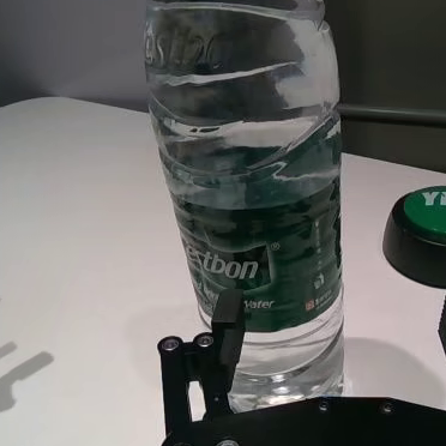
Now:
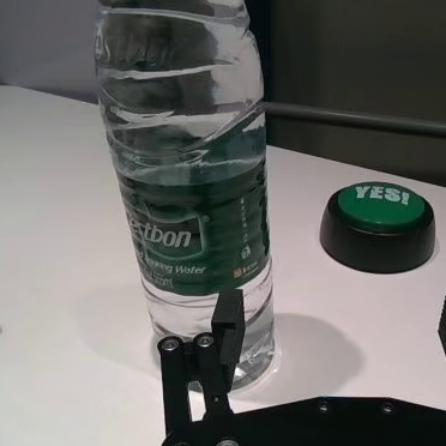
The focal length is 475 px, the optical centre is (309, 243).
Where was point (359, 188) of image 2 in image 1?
[426, 194]
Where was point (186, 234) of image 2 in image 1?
[252, 264]
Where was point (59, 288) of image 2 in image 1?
[108, 310]
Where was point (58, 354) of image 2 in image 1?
[109, 385]
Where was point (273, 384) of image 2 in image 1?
hidden
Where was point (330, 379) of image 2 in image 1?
hidden
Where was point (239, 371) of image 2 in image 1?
hidden
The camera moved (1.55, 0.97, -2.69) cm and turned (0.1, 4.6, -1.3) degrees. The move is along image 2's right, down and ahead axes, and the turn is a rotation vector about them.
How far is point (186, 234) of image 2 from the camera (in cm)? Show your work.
In image 1: (252, 264)
Lens distortion: small
With the camera's turn undone = (252, 264) rotated by (-0.1, -4.6, 1.3) degrees = (212, 263)
Shift in y = 263 - 234 = 29 px
Pixels from centre = 263 - 243 = 20 px
Depth = (focal length · move down - pixels from centre · move ahead) / shift = (475 · 0.97 - 20 · (-2.69)) / 29 = (460.75 - (-53.8)) / 29 = 514.55 / 29 = 17.7 cm
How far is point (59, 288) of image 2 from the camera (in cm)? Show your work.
In image 1: (108, 310)
Lens distortion: small
With the camera's turn undone = (108, 310) rotated by (-0.1, -4.6, 1.3) degrees = (60, 308)
Shift in y = 308 - 288 = 20 px
Pixels from centre = 308 - 243 = 65 px
Depth = (focal length · move down - pixels from centre · move ahead) / shift = (475 · 0.97 - 65 · (-2.69)) / 20 = (460.75 - (-174.85)) / 20 = 635.6 / 20 = 31.8 cm
